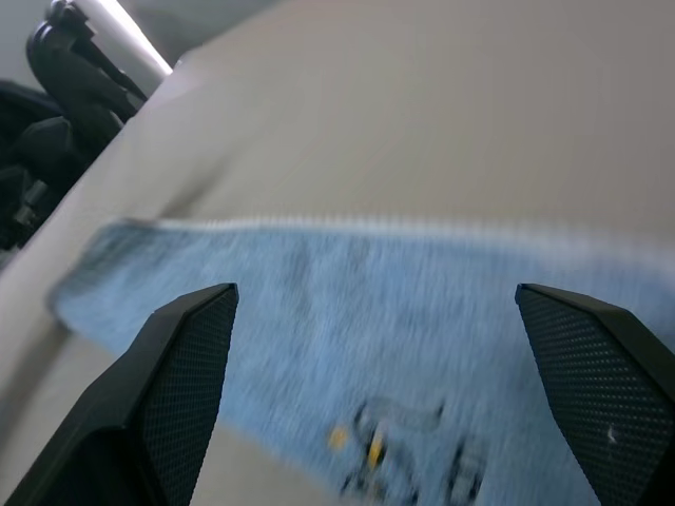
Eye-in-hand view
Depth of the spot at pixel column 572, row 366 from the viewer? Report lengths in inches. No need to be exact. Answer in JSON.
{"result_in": 3}
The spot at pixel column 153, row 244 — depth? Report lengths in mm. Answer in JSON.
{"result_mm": 344}
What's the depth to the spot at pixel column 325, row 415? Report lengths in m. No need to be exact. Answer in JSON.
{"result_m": 0.16}
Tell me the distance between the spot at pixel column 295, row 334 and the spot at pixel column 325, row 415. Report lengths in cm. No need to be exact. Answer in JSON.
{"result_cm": 4}
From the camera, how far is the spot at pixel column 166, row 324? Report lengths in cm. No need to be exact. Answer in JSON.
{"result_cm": 7}
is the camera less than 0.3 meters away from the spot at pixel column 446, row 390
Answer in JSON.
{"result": true}
